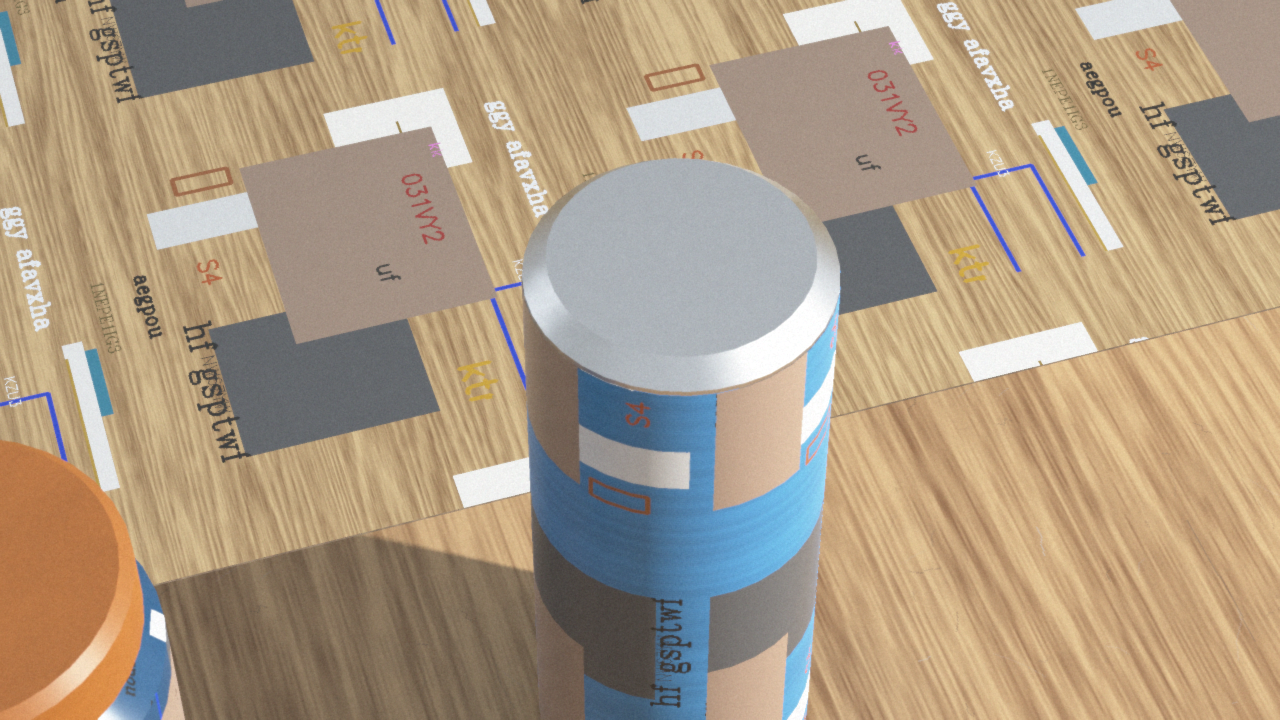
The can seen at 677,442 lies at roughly 18.9 inches from the camera.
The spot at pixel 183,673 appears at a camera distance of 23.3 inches.
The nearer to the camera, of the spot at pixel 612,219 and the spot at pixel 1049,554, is the spot at pixel 612,219.
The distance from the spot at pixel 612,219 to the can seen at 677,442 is 1.6 inches.
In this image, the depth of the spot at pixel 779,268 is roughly 19.0 inches.
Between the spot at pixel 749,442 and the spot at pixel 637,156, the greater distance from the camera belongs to the spot at pixel 637,156.
